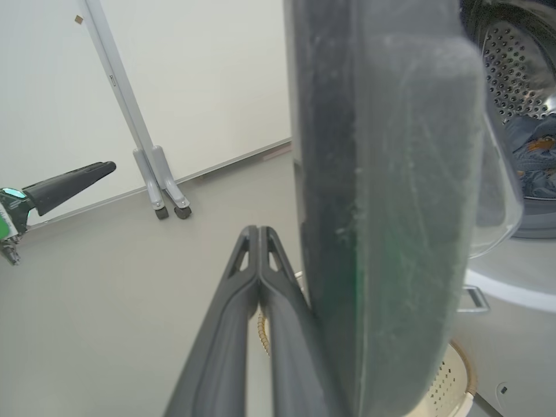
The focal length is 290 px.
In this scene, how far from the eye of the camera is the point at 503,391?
404mm

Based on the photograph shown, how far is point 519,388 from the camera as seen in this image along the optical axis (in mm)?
381

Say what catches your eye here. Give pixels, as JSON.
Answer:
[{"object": "door", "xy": [386, 202]}, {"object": "drum", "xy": [520, 75]}]

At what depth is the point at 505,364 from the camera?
0.382 m

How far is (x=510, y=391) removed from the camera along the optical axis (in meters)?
0.394
